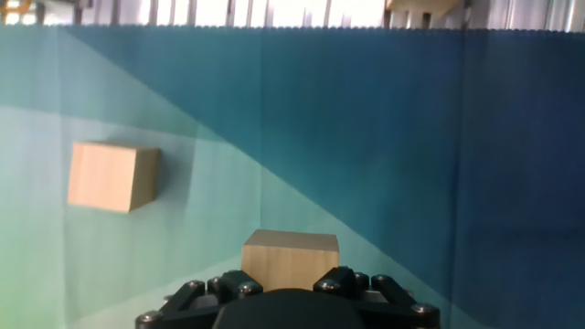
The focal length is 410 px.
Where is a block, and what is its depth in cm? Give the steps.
Pixel: (114, 168)
Endpoints: (109, 210), (116, 144)
Size in the image = √((116 − 109)² + (210 − 144)²) = 66 px
True size ≈ 6.2 cm
Distance = focal length × true size ÷ size in the image = 410 × 6.2 ÷ 66 = 38.5 cm
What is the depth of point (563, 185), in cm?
43.2
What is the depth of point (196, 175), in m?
0.44
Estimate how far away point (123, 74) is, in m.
0.44
